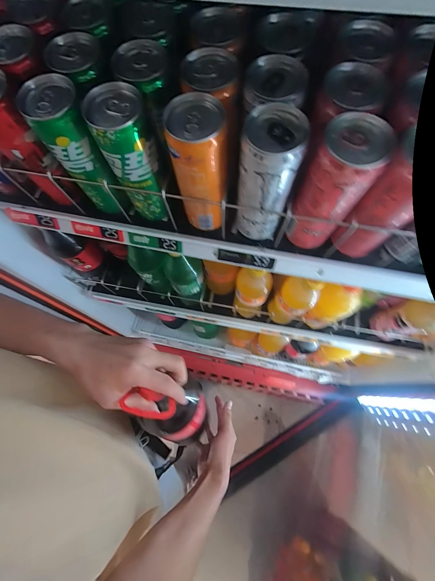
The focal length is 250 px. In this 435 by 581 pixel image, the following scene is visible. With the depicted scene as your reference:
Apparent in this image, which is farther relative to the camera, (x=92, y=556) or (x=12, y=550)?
(x=92, y=556)

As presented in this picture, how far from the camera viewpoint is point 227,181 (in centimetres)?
31.1

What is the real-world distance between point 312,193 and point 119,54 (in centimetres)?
22.7

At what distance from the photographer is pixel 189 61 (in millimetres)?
233

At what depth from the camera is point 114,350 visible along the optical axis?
11.92 inches

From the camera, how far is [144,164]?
25.1 centimetres

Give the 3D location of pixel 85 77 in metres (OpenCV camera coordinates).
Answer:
(-0.125, -0.200, 0.233)

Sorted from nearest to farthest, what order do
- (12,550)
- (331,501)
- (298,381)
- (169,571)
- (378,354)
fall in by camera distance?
(12,550) < (169,571) < (378,354) < (298,381) < (331,501)

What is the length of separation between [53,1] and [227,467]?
0.69 meters

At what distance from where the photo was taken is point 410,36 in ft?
0.79

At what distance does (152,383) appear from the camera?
293 millimetres

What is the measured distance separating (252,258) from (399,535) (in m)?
1.47

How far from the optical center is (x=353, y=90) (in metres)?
0.22

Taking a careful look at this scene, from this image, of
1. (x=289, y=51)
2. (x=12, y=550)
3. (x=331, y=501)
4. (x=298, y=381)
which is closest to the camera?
(x=12, y=550)

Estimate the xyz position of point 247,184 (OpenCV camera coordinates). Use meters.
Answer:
(0.030, -0.105, 0.247)

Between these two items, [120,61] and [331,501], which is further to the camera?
[331,501]

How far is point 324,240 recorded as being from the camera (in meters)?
0.31

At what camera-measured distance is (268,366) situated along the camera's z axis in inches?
36.30

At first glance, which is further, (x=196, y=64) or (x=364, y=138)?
(x=196, y=64)

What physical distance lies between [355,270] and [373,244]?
0.04 metres

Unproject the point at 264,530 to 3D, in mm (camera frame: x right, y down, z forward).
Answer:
(179, 919, 948)

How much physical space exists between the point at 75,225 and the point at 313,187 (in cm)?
31.8

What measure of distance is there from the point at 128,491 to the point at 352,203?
0.46 meters
